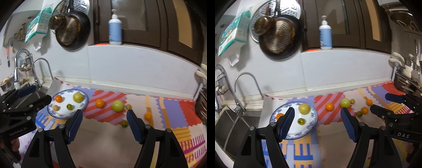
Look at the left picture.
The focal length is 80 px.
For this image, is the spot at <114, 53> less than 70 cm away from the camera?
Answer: yep
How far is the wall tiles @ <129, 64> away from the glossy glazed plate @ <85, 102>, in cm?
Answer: 27.0 cm
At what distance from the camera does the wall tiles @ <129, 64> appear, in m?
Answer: 0.345 m
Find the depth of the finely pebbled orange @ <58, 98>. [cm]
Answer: 35.6 cm
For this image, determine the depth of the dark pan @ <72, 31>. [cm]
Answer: 27.6 cm
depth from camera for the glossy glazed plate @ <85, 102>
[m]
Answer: 0.359 m
